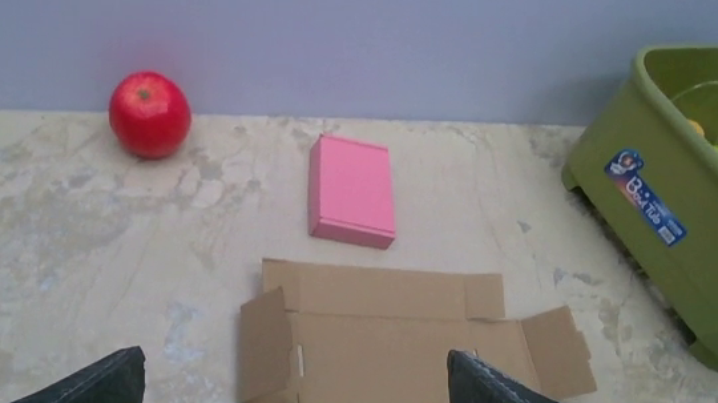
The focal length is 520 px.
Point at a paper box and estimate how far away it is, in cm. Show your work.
Position in the image: (350, 194)
Opposite edges: (309, 192), (391, 192)
Size in the image = 391 - 309 = 82 px
Physical size ≈ 8.8 cm
Distance from the camera = focal length · physical size / size in the image = 520 · 8.8 / 82 = 55.8 cm
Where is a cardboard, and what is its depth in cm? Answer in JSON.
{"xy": [345, 345], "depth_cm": 47.0}
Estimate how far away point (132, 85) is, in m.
0.475
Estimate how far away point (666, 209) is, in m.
0.561
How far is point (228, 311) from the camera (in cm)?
45.6
